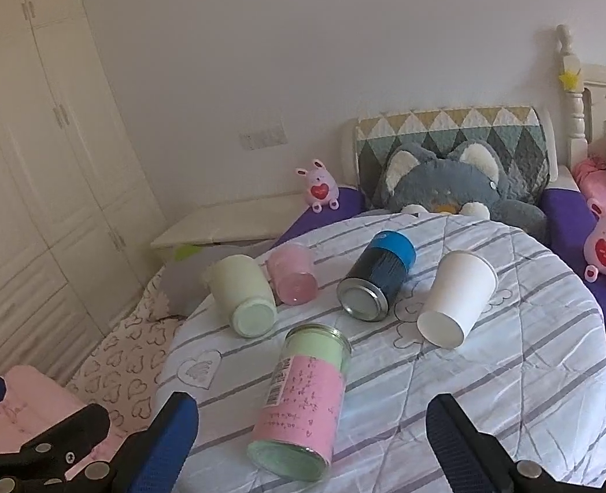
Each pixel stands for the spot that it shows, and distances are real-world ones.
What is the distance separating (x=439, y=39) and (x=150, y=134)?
1.623m

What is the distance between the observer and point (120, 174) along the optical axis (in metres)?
1.966

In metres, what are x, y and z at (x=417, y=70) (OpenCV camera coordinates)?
(0.410, -0.666, 1.161)

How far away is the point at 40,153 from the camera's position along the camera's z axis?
1494mm

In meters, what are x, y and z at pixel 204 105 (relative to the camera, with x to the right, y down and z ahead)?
(-0.488, -0.725, 1.667)

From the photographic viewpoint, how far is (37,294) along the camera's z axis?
1473 mm

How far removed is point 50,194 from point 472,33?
2.048 meters

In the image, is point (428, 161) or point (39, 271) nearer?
point (428, 161)

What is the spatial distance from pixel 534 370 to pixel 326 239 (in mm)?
413

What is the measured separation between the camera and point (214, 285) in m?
0.476

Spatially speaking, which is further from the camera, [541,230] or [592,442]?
[541,230]

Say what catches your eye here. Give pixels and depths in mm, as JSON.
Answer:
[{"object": "white paper cup", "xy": [459, 294], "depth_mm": 322}, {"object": "pink cup", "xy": [292, 272], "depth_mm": 461}, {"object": "pale green cup", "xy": [243, 291], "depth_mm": 435}, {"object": "striped cloth", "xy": [520, 401], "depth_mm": 245}, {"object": "pink-and-green labelled tin", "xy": [303, 404], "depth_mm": 252}]

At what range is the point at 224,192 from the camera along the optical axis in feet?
6.317

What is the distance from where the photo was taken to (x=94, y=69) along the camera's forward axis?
1.727m

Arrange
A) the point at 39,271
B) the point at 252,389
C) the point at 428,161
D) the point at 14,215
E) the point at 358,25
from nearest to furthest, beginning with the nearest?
the point at 252,389 → the point at 428,161 → the point at 358,25 → the point at 14,215 → the point at 39,271

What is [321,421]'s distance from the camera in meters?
0.247

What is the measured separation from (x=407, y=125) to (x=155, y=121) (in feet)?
4.650

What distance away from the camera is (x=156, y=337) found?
1314 mm
